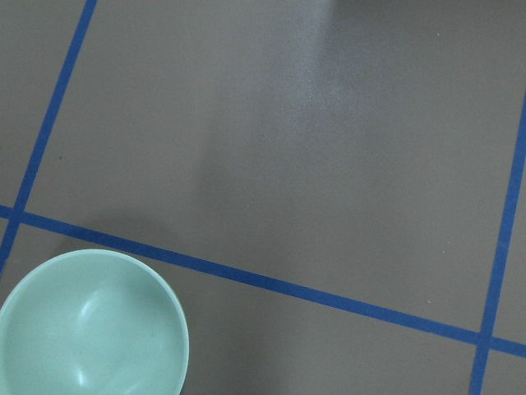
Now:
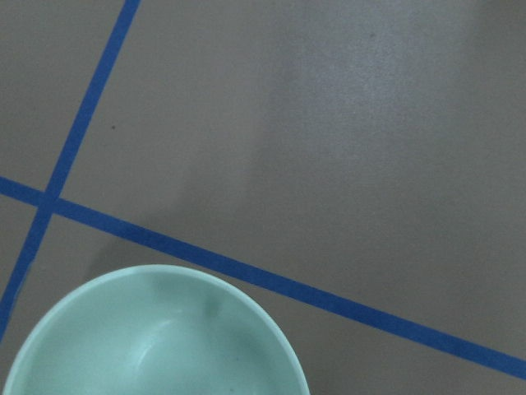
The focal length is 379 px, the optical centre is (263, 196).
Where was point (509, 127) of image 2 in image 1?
[314, 161]
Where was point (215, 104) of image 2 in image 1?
[134, 155]
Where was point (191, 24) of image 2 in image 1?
[118, 107]
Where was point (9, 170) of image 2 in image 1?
out of view
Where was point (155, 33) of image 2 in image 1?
[96, 113]
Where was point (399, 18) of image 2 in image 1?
[245, 97]
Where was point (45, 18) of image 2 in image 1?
[28, 107]
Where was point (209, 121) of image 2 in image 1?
[130, 166]
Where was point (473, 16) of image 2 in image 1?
[291, 93]
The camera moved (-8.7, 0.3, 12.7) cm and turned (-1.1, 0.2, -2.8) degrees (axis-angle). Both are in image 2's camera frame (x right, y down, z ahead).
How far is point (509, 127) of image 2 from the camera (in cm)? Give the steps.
In image 1: (314, 161)
Lens distortion: small
Without the rotation = (314, 161) rotated by (1.1, -0.2, 2.8) degrees = (315, 156)
Shift in x = 315 - 509 = -194 px
Pixels from centre = 315 - 263 = 52 px
Depth = (focal length * move right - pixels from centre * move ahead) / shift = (379 * (-8.7) - 52 * 12.7) / (-194) = (-3297.3 - 660.4) / (-194) = -3957.7 / (-194) = 20.4 cm
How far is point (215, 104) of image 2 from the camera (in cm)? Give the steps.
In image 1: (134, 155)
Lens distortion: small
Without the rotation = (134, 155) rotated by (1.1, -0.2, 2.8) degrees = (135, 141)
Shift in x = 135 - 215 = -80 px
Pixels from centre = 135 - 263 = -128 px
Depth = (focal length * move right - pixels from centre * move ahead) / shift = (379 * (-8.7) - (-128) * 12.7) / (-80) = (-3297.3 - (-1625.6)) / (-80) = -1671.7 / (-80) = 20.9 cm
